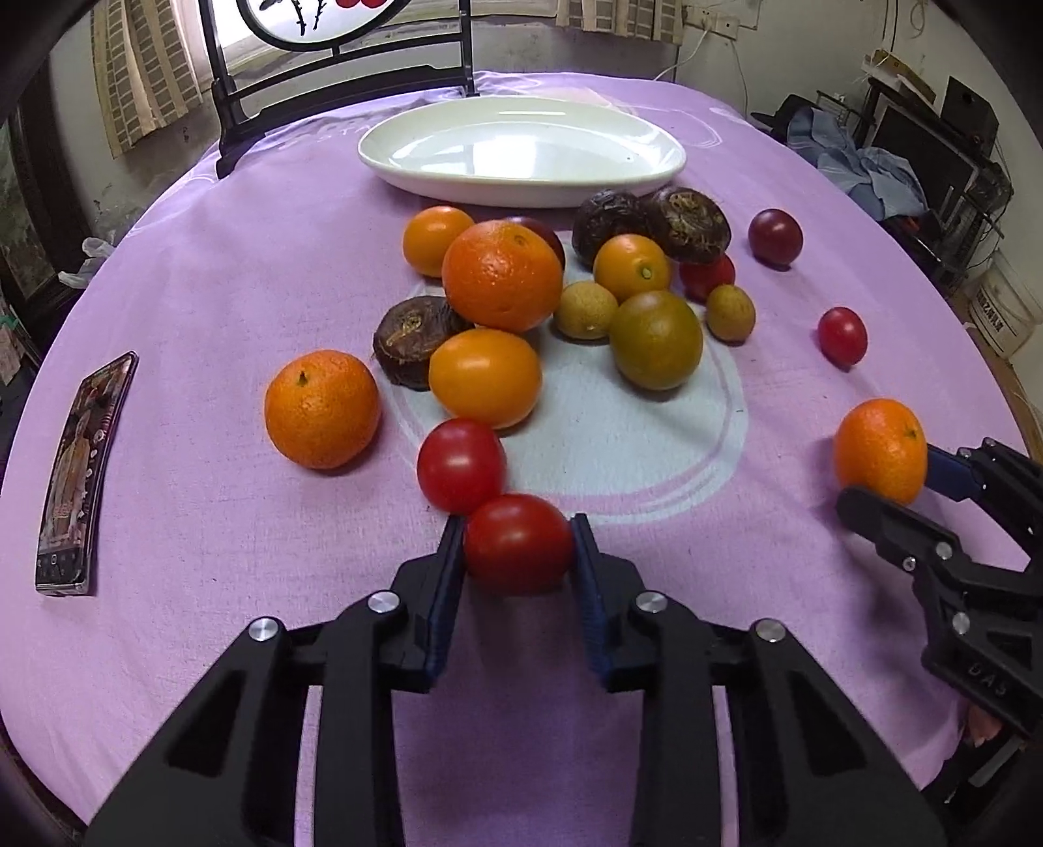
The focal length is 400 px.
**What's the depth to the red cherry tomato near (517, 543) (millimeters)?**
About 100 mm from the camera.

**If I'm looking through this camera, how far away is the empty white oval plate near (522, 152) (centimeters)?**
Looks like 27.7 cm.

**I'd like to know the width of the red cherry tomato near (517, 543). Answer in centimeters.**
Best guess: 2.9 cm.

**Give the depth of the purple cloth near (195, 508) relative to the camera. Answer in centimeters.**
The purple cloth near (195, 508) sits about 12.8 cm away.

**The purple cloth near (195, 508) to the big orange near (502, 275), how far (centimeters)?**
Looks like 15.6 cm.

